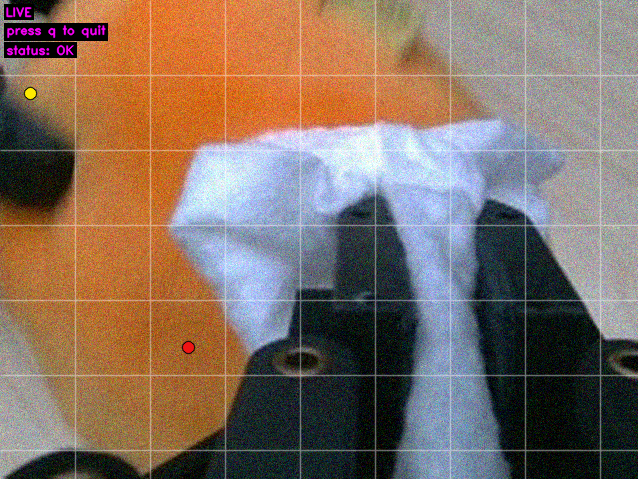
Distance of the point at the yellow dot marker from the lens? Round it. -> about 0.13 m
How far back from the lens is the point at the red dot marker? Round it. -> about 0.11 m
